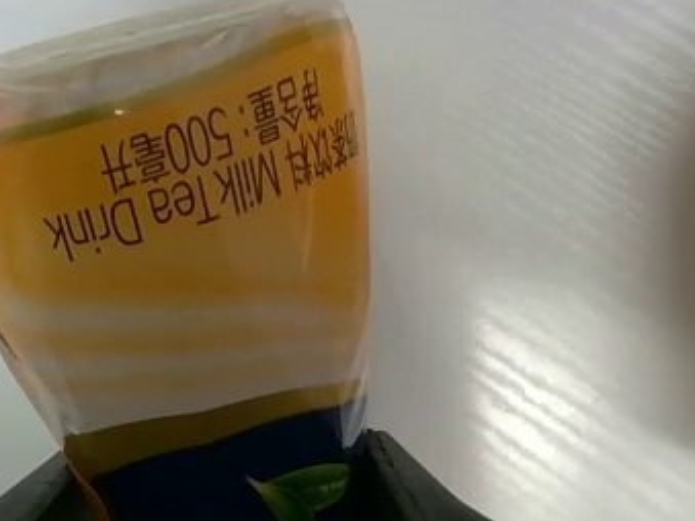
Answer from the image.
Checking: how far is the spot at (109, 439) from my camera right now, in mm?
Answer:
around 101mm
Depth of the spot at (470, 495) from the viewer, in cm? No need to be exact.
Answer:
around 21cm
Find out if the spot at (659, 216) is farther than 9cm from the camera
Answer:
yep
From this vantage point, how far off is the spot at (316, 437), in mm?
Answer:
around 110mm
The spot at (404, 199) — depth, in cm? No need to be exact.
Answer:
around 19cm
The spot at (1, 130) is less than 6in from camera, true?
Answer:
yep
